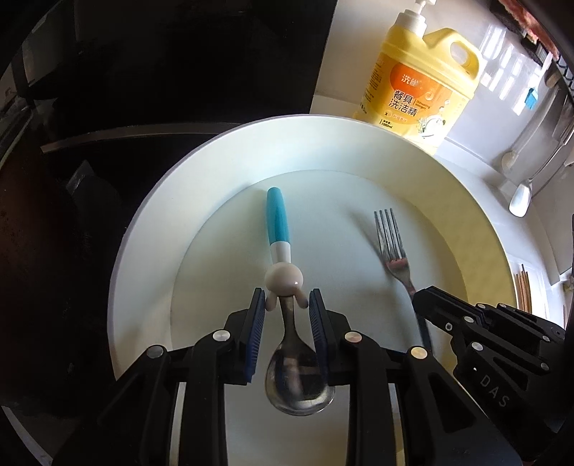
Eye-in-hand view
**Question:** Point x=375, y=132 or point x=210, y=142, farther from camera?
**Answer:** Point x=375, y=132

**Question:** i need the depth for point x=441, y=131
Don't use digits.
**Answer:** Twenty-two centimetres

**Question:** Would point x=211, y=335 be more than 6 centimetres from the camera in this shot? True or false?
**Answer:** True

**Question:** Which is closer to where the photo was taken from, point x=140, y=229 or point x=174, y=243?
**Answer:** Point x=140, y=229

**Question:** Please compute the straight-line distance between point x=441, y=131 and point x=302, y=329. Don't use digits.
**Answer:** Thirty centimetres

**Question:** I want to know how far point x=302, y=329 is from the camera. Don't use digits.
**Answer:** Thirteen centimetres

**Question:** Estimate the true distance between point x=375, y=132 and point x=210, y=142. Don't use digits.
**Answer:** Fourteen centimetres

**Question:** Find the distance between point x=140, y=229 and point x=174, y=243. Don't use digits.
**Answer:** Four centimetres

